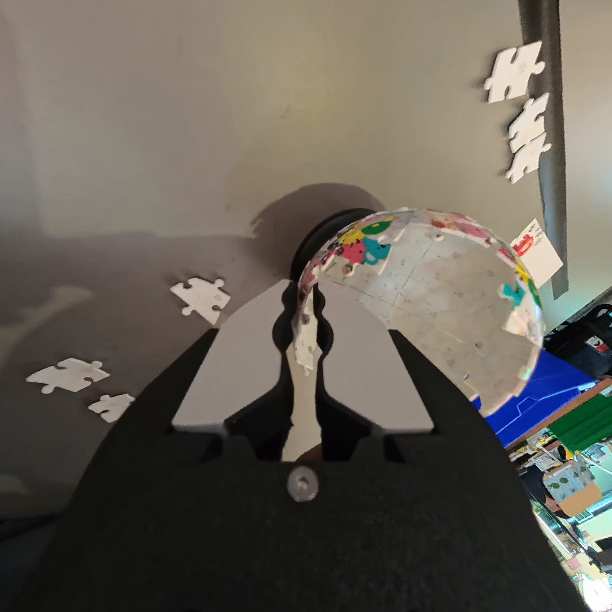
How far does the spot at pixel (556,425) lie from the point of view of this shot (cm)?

That's 120.2 cm.

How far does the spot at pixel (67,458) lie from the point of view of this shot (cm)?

It's 22.1 cm away.

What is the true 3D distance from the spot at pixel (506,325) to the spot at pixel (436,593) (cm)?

About 10.0 cm, straight-line.

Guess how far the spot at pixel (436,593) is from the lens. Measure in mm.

38 mm or so.

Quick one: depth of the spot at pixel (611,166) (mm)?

252 mm or so.

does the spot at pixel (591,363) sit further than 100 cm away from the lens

yep

